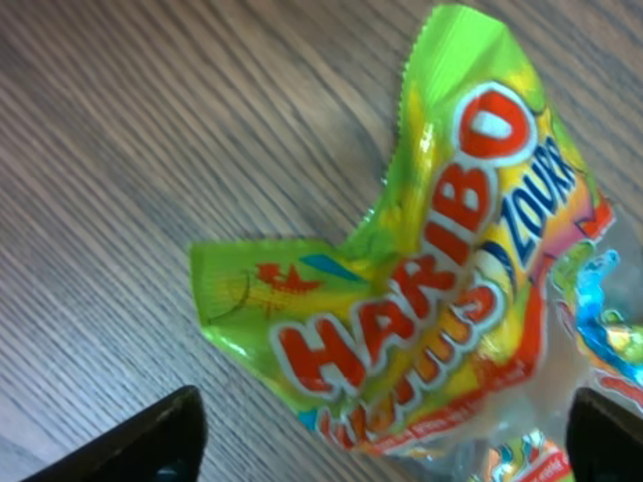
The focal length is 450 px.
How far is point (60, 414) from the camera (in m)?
0.159
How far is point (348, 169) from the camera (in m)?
0.159
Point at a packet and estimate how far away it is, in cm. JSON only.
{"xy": [426, 333], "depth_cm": 11.5}
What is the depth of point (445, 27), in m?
0.131
